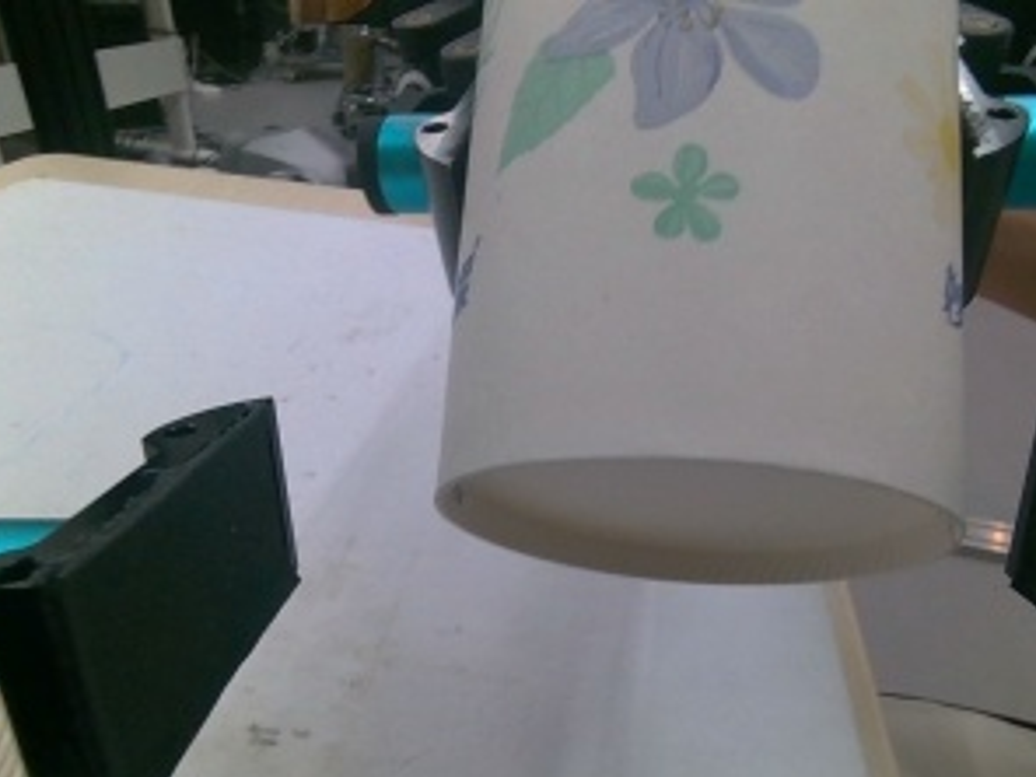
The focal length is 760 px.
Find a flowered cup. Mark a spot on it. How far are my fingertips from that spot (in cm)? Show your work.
Where the fingertips would meet: at (646, 470), depth ≈ 11.4 cm
Flowered cup: at (708, 383), depth ≈ 7.8 cm
Ahead = object depth − fingertip depth = 7.8 − 11.4 = -3.6 cm
Right of the fingertips ≈ 0.3 cm
Down from the fingertips ≈ -1.1 cm
Distance = √(ahead² + right² + down²) = √((-3.6)² + 0.3² + (-1.1)²) = 3.8 cm
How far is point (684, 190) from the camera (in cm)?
8.2
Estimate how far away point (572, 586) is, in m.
0.257
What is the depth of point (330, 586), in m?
0.245
